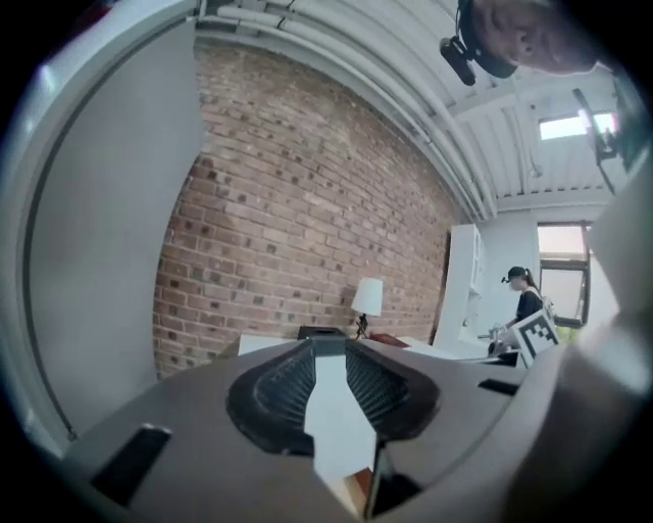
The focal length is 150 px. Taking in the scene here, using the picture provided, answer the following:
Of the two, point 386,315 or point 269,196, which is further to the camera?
point 386,315

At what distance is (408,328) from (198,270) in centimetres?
146.5

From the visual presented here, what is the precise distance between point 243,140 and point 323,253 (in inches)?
27.23

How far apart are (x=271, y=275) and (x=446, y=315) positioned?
1.64 m

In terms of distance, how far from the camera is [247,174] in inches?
23.08

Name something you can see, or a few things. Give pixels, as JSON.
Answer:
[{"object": "dark cap", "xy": [517, 273]}]

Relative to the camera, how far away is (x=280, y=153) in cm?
64.5

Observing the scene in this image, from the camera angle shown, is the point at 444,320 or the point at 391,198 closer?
the point at 391,198

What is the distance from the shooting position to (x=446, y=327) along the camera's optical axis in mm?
1270

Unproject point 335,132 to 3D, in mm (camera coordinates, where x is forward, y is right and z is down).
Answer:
(784, 34, -825)

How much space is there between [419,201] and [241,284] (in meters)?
1.49

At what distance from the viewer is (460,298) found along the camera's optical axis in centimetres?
122.5

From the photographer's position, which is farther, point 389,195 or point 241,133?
point 389,195

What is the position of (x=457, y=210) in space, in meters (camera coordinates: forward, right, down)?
(1.755, 1.813, -0.769)

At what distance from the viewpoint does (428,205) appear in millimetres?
1290

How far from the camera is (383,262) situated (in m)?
0.99

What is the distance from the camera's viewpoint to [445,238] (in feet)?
4.89

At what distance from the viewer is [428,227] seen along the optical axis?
1.28m
